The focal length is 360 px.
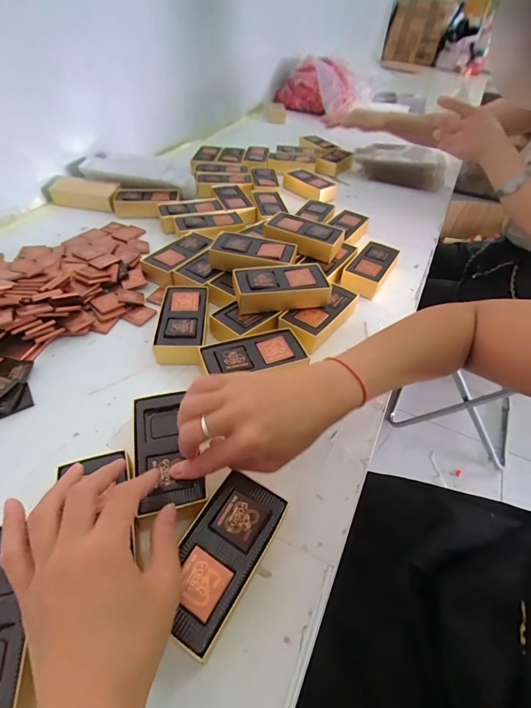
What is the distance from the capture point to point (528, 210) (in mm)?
682

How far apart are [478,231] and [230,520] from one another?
1850 mm

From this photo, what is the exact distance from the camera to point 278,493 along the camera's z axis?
0.32 metres

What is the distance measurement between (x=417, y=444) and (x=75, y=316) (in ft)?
3.80

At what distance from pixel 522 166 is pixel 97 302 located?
0.89 m

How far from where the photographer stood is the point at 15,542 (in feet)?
0.71

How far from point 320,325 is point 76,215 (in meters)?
0.53

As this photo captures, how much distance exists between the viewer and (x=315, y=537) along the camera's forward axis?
0.29 m

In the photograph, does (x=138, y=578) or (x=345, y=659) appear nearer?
(x=138, y=578)

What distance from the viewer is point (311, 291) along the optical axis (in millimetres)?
436

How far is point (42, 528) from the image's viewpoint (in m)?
0.22

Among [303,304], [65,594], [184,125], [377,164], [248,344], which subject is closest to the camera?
[65,594]

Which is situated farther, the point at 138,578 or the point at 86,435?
the point at 86,435

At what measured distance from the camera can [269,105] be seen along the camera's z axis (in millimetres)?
1231

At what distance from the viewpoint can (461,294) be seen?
926mm

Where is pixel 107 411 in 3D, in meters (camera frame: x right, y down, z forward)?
(-0.164, 0.060, 0.369)

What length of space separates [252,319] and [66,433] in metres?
0.23

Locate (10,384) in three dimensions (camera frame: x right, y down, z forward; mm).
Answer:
(-265, 31, 370)

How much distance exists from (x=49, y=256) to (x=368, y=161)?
2.442 ft

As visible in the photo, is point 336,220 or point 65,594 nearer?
point 65,594

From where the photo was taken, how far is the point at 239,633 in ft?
0.82

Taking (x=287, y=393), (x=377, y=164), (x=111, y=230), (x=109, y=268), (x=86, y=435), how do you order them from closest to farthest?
(x=287, y=393)
(x=86, y=435)
(x=109, y=268)
(x=111, y=230)
(x=377, y=164)

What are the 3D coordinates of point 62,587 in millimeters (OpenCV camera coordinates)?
(-108, 125, 190)
